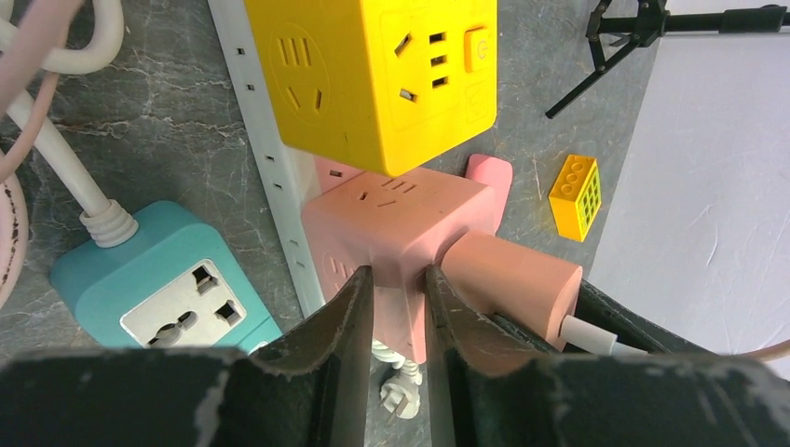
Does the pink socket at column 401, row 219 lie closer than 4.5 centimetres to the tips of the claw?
yes
